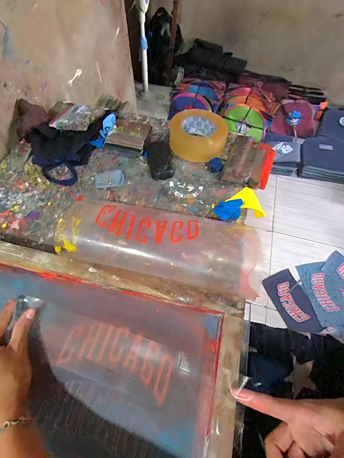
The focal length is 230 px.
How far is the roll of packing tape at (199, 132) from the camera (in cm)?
53.7
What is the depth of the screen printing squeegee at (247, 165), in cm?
52.2
